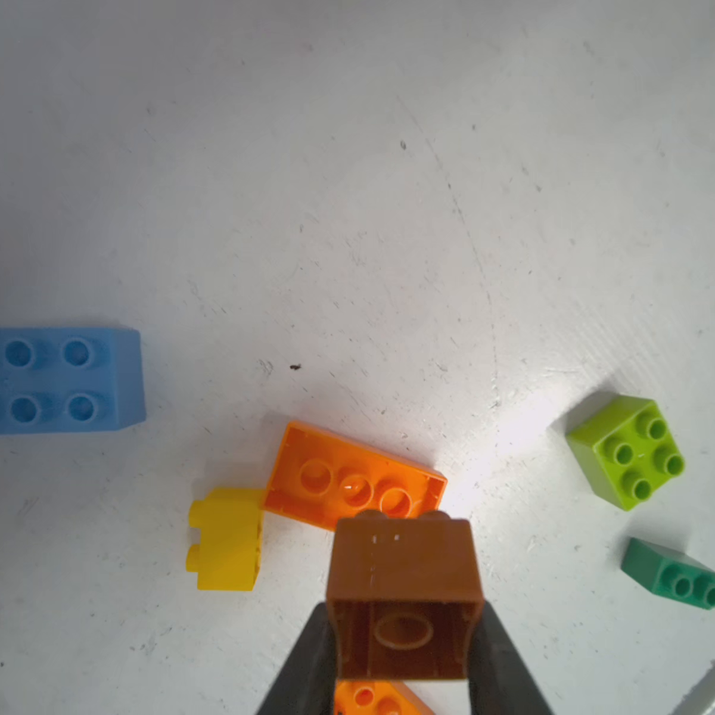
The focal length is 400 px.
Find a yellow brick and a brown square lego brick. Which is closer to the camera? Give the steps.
Yellow brick: pixel (224, 537), depth ≈ 14.6 cm
Brown square lego brick: pixel (403, 575), depth ≈ 8.4 cm
Depths: 8.4 < 14.6
Answer: brown square lego brick
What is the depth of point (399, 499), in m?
0.159
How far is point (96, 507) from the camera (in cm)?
15.2
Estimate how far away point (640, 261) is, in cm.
17.4
